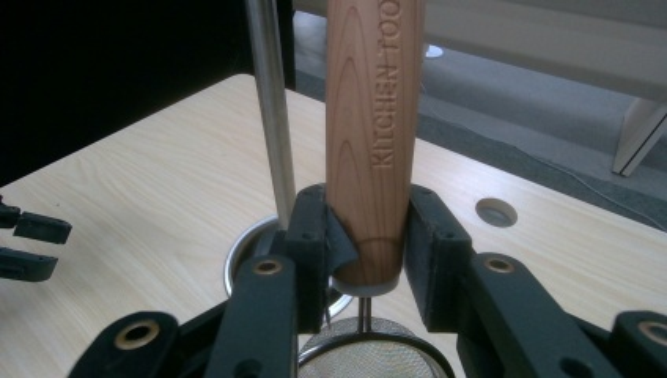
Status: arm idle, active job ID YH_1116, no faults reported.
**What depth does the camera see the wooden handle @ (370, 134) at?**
8.5cm

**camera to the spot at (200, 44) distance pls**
137.3cm

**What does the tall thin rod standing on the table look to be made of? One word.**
Metal

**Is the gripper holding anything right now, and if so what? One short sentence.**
It's holding the wooden handle of a mesh strainer.

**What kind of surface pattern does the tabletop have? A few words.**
Light wood grain

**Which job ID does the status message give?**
Job ID YH_1116

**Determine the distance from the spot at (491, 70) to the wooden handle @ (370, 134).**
260.8cm

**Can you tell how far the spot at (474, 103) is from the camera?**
202.1cm

